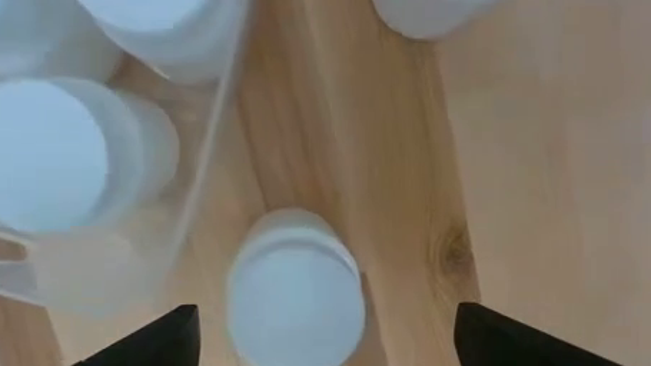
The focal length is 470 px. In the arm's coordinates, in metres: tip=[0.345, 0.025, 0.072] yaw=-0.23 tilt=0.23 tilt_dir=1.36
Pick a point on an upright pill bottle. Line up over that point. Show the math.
Upright pill bottle: at (294, 293)
Going straight down, the gripper lands at: (331, 316)
Gap right in the picture: about -0.010 m
Gap up in the picture: about 0.006 m
Picture right, in the arm's axes = (cos(yaw), sin(yaw)) = (cos(-0.23), sin(-0.23)) = (0.974, -0.228)
Picture up, in the arm's axes = (-sin(yaw), cos(yaw)) = (0.228, 0.974)
Move = gap right * picture right + gap up * picture up = -0.010 * (0.974, -0.228) + 0.006 * (0.228, 0.974) = (-0.008, 0.008) m
Goal = tip + move = (0.345, 0.025) + (-0.008, 0.008) = (0.337, 0.033) m
Distance to move = sqrt((-0.008)^2 + 0.008^2) = 0.011 m
Lined up before the move (within 0.02 m)? 0.011 < 0.02, so yes
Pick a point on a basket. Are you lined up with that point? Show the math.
Basket: at (205, 140)
Going straight down, the gripper lands at: (331, 316)
Gap right in the picture: about -0.044 m
Gap up in the picture: about 0.051 m
Picture right, in the arm's axes = (cos(yaw), sin(yaw)) = (cos(-0.23), sin(-0.23)) = (0.974, -0.228)
Picture up, in the arm's axes = (-sin(yaw), cos(yaw)) = (0.228, 0.974)
Move = gap right * picture right + gap up * picture up = -0.044 * (0.974, -0.228) + 0.051 * (0.228, 0.974) = (-0.031, 0.060) m
Goal = tip + move = (0.345, 0.025) + (-0.031, 0.060) = (0.314, 0.085) m
Distance to move = sqrt((-0.031)^2 + 0.060^2) = 0.068 m
Lined up (within 0.02 m)? 0.068 >= 0.02, so no
